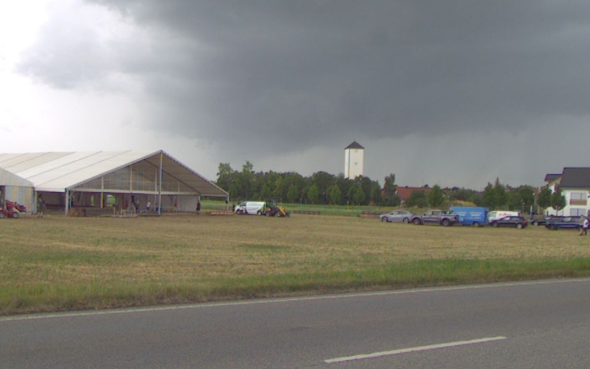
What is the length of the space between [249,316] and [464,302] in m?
4.02

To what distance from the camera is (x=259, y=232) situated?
4452 cm

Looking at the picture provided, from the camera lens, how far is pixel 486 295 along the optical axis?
41.1 ft

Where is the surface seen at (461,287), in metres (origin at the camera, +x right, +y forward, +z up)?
(3.22, 13.53, -1.97)

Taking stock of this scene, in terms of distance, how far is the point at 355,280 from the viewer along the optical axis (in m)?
13.6

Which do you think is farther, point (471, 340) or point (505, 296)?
point (505, 296)

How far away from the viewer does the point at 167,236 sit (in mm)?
37431

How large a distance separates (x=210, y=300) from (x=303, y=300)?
1.59 meters

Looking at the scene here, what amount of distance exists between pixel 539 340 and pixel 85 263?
15.0 meters

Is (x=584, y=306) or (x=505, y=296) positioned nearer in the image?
(x=584, y=306)

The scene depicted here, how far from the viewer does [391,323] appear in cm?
898

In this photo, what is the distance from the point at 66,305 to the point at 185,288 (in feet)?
7.55

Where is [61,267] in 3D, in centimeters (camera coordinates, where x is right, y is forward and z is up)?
(-700, 1859, -237)

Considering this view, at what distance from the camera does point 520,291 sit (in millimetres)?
13101

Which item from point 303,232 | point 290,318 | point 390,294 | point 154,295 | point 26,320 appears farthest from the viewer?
point 303,232

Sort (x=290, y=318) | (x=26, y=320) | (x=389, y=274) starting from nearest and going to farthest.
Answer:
(x=26, y=320), (x=290, y=318), (x=389, y=274)

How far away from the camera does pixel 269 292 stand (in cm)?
1155

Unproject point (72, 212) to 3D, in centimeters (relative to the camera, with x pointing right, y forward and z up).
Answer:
(-2175, 6125, -258)

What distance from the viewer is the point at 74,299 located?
373 inches

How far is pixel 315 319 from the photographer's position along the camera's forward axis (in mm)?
8913

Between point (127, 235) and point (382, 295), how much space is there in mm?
27579

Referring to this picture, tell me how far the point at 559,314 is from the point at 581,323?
58 cm

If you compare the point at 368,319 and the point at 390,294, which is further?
the point at 390,294
